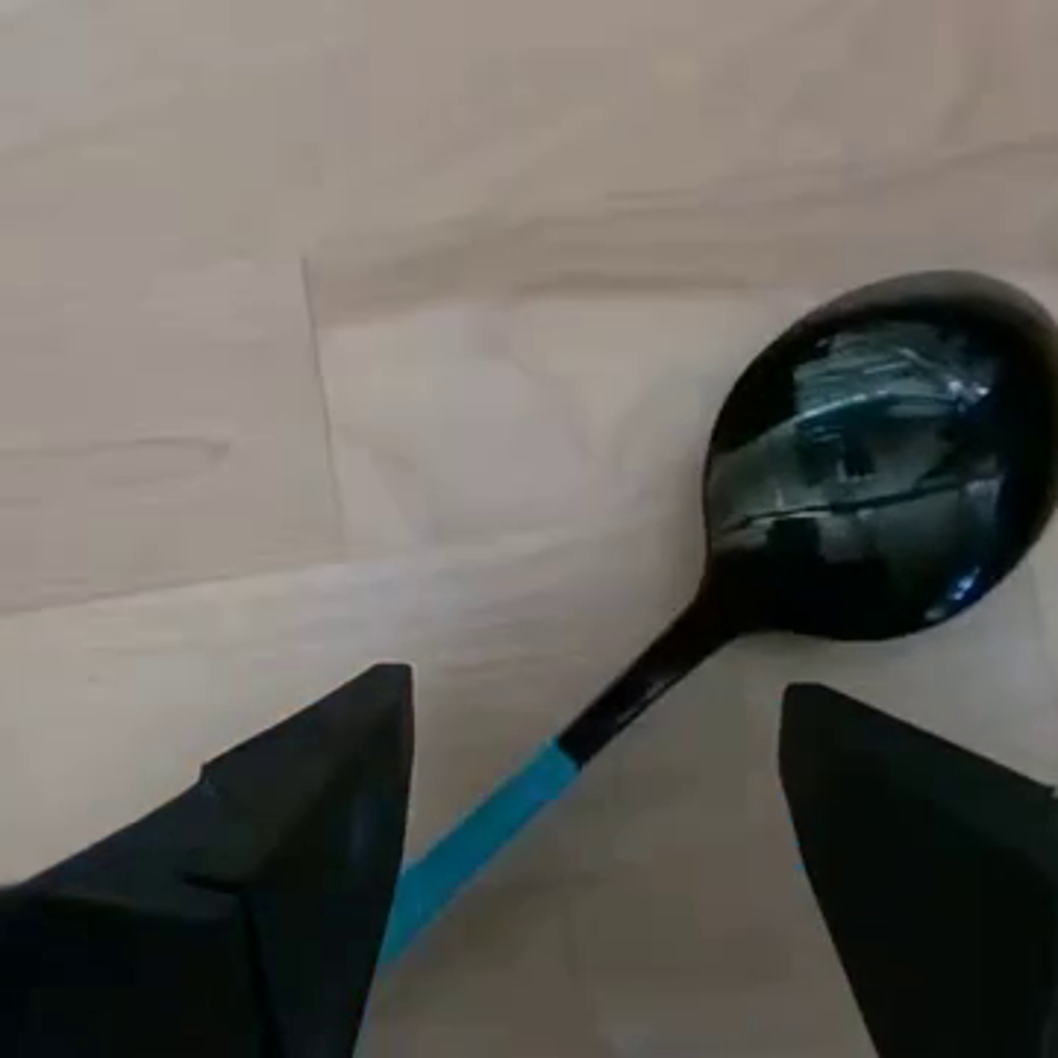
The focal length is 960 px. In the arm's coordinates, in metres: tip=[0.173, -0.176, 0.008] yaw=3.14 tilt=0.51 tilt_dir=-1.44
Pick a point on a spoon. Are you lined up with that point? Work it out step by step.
Spoon: at (897, 456)
Going straight down, the gripper lands at: (607, 692)
Gap right in the picture ≈ 0.035 m
Gap up in the picture ≈ 0.029 m
Picture right, in the arm's axes = (cos(yaw), sin(yaw)) = (cos(3.14), sin(3.14)) = (-1.000, 0.002)
Picture up, in the arm's axes = (-sin(yaw), cos(yaw)) = (-0.002, -1.000)
Move = gap right × picture right + gap up × picture up = 0.035 × (-1.000, 0.002) + 0.029 × (-0.002, -1.000) = (-0.035, -0.029) m
Target = tip + move = (0.173, -0.176) + (-0.035, -0.029) = (0.138, -0.205) m
Length of the move = √((-0.035)² + (-0.029)²) = 0.045 m
Lined up (within 0.02 m)? 0.045 ≥ 0.02, so no
